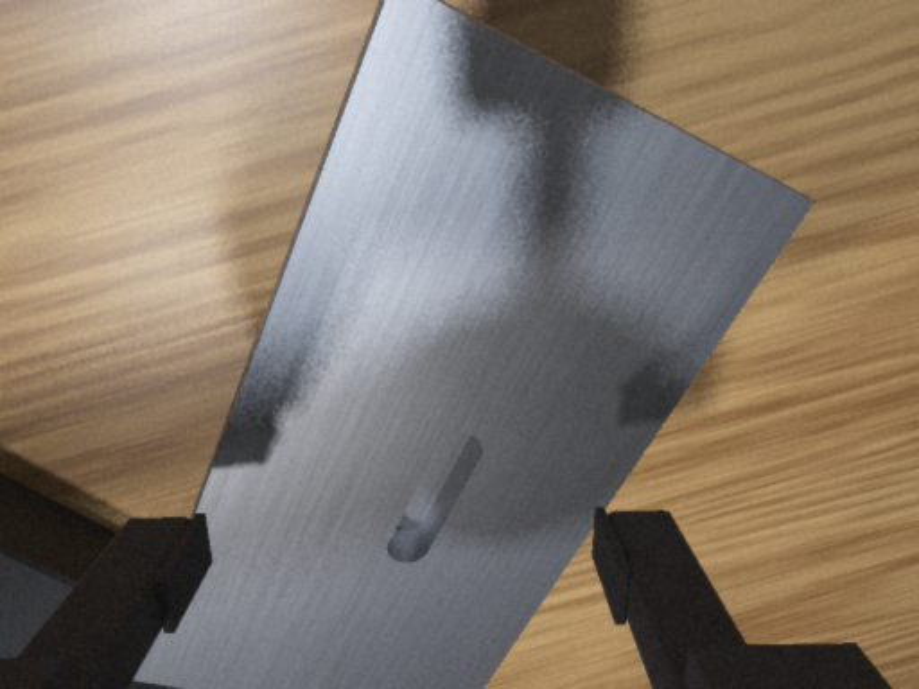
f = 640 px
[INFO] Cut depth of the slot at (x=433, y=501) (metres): 0.013 m
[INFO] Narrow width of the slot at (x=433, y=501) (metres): 0.011 m
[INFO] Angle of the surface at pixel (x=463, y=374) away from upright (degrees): 90°
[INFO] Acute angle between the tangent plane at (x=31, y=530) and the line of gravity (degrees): 0°
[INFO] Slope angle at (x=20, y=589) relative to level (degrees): 0°
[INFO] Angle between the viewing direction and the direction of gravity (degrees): 28°
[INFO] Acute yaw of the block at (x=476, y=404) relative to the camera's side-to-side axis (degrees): 65°
